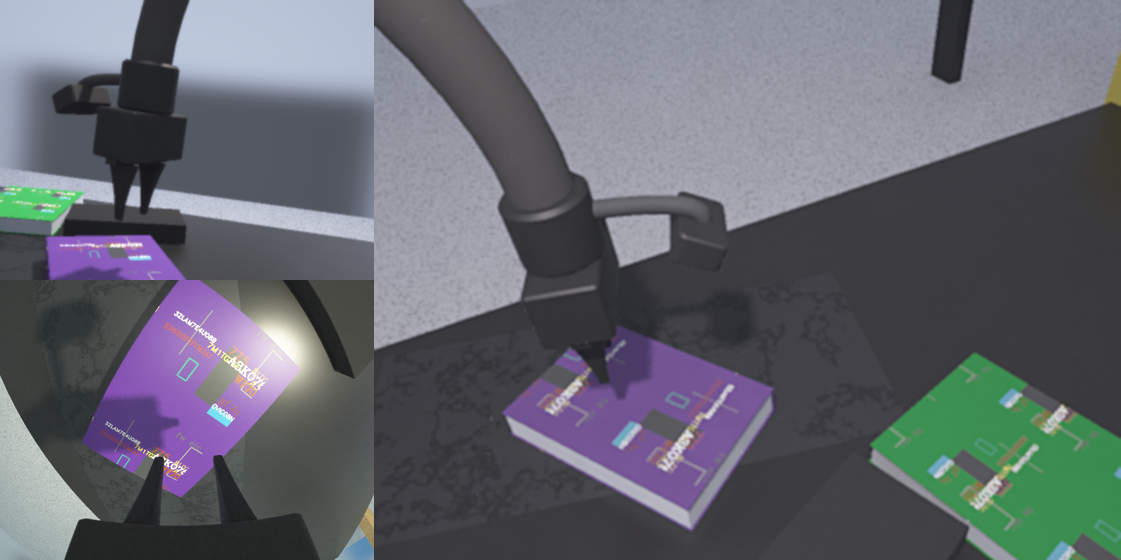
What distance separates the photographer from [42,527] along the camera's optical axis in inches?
69.29

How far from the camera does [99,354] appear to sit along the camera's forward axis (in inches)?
7.19

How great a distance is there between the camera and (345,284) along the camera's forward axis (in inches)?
4.62

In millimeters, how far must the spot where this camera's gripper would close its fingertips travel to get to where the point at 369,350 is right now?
244

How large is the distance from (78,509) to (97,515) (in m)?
1.64

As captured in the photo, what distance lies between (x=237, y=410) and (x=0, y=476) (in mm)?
2569

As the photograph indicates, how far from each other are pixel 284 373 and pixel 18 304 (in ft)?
1.06

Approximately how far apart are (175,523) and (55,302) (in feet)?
1.21

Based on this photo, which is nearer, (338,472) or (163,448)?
(163,448)

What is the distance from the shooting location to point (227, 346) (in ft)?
0.50

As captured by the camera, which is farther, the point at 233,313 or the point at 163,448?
the point at 163,448

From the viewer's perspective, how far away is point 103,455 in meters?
0.20

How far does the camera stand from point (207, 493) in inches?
10.57

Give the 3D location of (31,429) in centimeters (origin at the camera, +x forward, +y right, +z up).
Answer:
(22.1, -23.0, -1.3)

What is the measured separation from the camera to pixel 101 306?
16.0cm

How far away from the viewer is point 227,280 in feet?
0.50

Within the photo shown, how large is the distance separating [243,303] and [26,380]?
280 mm

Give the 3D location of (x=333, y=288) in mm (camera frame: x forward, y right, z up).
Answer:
(122, 148, 133)

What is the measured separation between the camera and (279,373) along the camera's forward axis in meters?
0.16

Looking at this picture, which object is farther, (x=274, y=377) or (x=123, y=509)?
(x=123, y=509)

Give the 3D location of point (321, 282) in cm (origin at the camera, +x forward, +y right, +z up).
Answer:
(12.1, 13.2, 13.5)

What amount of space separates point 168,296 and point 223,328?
53 mm

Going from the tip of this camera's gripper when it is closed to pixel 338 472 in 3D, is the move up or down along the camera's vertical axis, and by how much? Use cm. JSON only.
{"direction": "down", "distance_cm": 6.7}

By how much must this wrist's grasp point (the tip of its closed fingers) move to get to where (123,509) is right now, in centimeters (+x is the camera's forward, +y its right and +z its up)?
(15.4, -10.8, -12.4)

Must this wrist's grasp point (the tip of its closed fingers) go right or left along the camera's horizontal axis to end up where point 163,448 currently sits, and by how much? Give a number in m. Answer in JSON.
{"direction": "left", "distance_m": 0.026}
